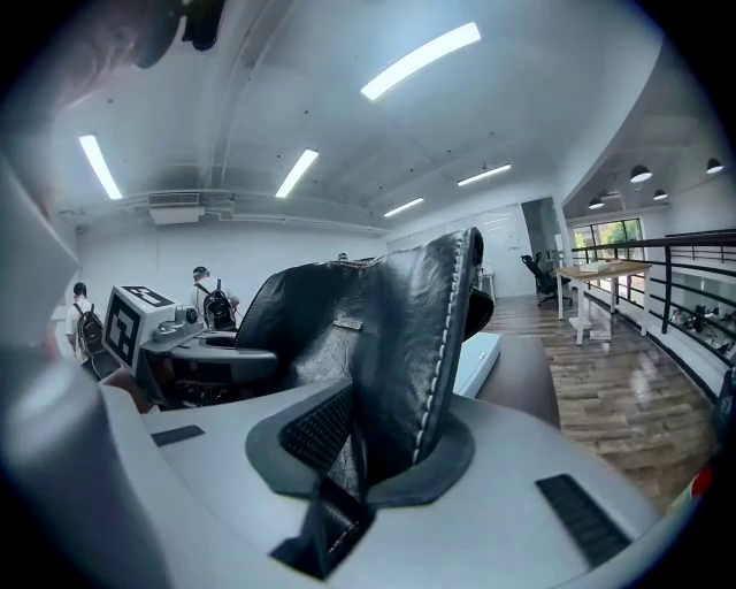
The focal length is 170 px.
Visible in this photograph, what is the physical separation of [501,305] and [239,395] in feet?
15.116

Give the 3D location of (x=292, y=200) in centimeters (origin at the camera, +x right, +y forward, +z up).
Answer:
(-182.0, 377.1, 219.8)

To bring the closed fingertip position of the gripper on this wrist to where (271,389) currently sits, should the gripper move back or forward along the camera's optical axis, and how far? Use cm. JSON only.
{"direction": "forward", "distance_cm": 4.6}

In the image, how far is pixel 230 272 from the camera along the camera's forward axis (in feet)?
10.319

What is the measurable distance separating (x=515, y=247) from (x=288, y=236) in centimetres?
586.0

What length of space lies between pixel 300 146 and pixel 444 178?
3.951 meters

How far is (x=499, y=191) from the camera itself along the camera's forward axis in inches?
143.86

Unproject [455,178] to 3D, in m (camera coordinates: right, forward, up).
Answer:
(2.621, 4.303, 3.320)

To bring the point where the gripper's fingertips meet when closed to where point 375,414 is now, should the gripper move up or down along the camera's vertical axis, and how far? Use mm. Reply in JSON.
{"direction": "down", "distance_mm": 24}

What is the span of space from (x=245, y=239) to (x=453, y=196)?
5.703m

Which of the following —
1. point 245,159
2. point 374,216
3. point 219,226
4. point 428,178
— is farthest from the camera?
point 374,216

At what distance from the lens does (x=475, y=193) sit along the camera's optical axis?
161.85 inches

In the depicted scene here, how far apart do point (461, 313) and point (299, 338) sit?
12.9 cm

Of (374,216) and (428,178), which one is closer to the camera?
(428,178)

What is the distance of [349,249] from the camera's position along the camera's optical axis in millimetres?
5320

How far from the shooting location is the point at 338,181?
411.1cm

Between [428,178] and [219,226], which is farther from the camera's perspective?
[428,178]

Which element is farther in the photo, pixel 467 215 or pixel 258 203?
pixel 467 215

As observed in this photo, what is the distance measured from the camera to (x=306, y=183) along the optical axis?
3.894 m

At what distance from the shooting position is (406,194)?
5.110 metres

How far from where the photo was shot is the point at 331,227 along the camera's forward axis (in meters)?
4.715

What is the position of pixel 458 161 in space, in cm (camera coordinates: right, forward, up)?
(231.9, 353.8, 330.5)

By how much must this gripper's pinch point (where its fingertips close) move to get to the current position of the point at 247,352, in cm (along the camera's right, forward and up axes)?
(-10.5, 3.2, -0.5)

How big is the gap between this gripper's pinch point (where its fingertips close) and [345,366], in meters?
0.014

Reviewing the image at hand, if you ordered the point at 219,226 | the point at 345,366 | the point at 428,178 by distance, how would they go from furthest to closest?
the point at 428,178, the point at 219,226, the point at 345,366

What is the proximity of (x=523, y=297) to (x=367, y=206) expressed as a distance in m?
5.351

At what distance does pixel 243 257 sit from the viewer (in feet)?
10.933
